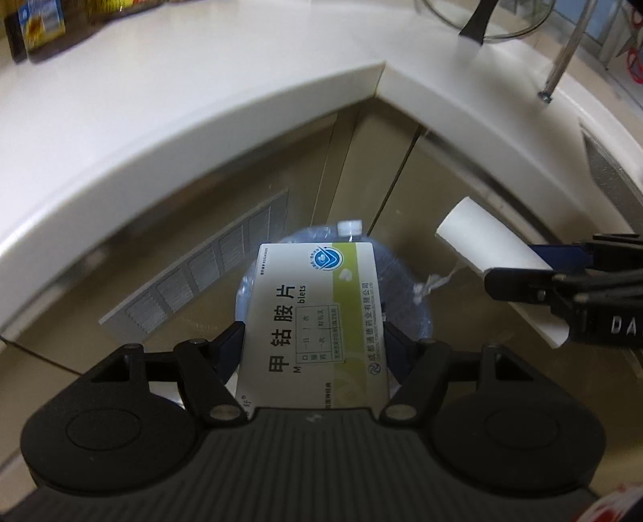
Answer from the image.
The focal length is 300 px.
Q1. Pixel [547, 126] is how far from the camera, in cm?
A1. Its depth is about 25.5 centimeters.

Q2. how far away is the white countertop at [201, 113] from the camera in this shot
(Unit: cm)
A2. Estimated at 13.8 centimeters.

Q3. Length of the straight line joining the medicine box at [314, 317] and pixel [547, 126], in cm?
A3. I'd say 35.5 centimeters.

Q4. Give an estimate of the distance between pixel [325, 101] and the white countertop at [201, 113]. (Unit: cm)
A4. Estimated: 9.9 centimeters.

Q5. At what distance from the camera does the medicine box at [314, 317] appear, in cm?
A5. 13.8 centimeters.

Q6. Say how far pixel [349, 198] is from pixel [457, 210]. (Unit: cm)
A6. ~24.1 centimeters

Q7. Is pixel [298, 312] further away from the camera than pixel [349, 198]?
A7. No.

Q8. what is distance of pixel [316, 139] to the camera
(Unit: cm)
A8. Depth: 27.2 centimeters.

